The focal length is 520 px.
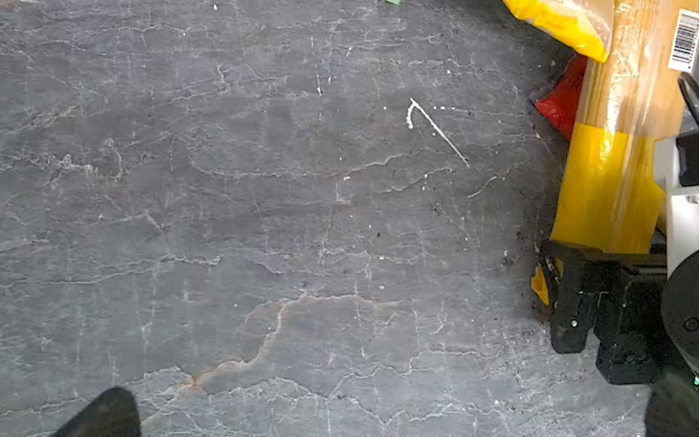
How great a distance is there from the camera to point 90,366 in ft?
1.06

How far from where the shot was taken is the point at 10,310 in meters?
0.32

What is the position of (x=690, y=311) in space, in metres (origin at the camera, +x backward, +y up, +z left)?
(-0.209, -0.035, -0.139)

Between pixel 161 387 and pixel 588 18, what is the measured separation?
320 mm

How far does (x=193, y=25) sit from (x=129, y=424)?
1.114 ft

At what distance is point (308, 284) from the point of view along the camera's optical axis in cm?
36.0

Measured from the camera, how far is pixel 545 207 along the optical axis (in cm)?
41.8

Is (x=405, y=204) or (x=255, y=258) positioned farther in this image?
(x=405, y=204)

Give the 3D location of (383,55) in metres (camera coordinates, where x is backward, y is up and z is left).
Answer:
(-0.418, 0.128, -0.029)

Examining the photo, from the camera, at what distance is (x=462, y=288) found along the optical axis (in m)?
0.38

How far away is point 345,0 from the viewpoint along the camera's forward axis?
42.3 centimetres

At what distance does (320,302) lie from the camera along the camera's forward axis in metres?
0.36

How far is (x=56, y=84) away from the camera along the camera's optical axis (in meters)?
0.35

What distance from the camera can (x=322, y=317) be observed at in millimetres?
357

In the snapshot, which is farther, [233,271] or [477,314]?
[477,314]

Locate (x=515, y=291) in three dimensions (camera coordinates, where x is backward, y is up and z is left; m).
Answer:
(-0.393, -0.049, -0.126)

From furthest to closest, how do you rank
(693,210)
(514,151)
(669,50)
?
(514,151), (669,50), (693,210)

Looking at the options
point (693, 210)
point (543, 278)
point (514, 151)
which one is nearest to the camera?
point (693, 210)

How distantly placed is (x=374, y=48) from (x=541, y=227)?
19.2 cm

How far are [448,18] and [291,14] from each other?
0.14 meters

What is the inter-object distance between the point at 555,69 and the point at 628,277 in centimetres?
23.3

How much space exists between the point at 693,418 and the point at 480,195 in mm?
329
